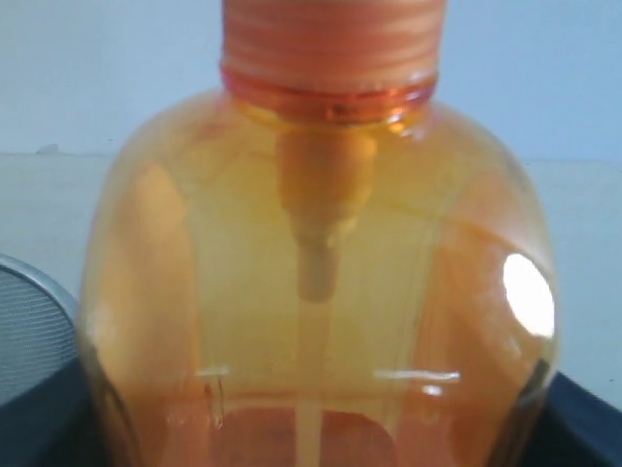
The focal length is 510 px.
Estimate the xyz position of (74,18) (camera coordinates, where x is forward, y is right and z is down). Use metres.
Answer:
(0.431, -0.200, -0.182)

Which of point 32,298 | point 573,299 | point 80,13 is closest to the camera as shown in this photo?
point 32,298

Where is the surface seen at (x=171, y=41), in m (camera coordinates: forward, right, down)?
(0.449, -0.123, -0.170)

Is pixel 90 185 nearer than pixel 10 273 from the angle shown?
No

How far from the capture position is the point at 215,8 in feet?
1.432

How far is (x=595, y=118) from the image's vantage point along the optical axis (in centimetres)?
52.5

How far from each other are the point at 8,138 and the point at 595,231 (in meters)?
0.539

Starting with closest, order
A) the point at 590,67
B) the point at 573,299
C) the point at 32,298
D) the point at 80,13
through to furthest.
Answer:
1. the point at 32,298
2. the point at 573,299
3. the point at 80,13
4. the point at 590,67

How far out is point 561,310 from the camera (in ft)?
1.157

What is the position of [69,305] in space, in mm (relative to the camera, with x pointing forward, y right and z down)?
(236, -109, 32)

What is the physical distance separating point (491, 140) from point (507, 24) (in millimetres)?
115

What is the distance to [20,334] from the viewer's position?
0.801 ft

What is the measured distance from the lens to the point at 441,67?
1.576 feet

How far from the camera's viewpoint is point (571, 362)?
31.4 cm

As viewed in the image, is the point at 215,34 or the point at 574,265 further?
the point at 215,34

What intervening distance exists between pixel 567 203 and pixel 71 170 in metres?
0.463

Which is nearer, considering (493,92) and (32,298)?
(32,298)

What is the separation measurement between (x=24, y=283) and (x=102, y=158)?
0.280 metres

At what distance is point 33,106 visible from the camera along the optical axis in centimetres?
47.4

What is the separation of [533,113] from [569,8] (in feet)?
0.333

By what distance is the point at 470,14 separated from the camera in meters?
0.453

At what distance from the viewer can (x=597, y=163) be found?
560 mm

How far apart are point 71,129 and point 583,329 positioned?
462 millimetres
